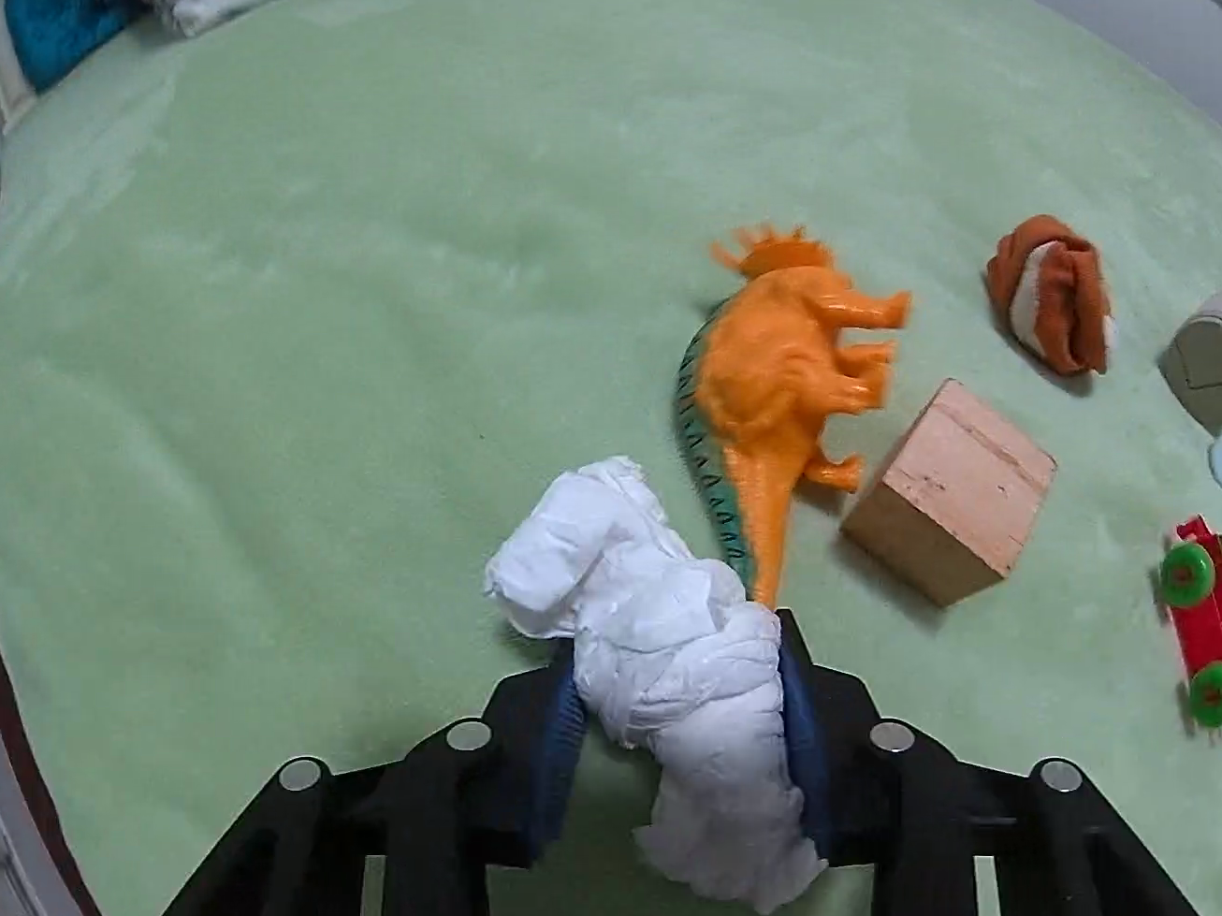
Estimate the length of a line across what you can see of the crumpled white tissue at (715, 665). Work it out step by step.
Real span: about 3.7 cm
Opposite edges: (604, 730), (779, 628)
Span in pixels = sqrt((779 - 604)^2 + (730 - 628)^2) = 203 px
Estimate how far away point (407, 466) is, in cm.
13.0
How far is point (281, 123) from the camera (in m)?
0.21
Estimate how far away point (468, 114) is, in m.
0.21
